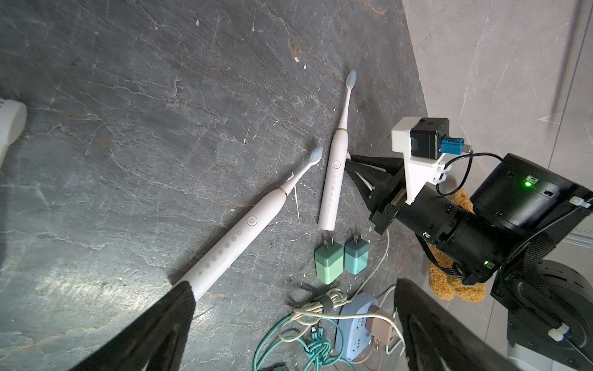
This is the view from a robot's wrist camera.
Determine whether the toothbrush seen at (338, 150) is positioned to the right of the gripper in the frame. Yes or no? yes
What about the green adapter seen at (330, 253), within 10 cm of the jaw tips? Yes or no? no
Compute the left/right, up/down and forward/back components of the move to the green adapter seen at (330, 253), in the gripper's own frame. Move the gripper 5.1 cm to the right, 14.3 cm down and 16.3 cm forward.
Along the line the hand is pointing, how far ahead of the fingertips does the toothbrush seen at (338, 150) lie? That'd be 21.5 cm.
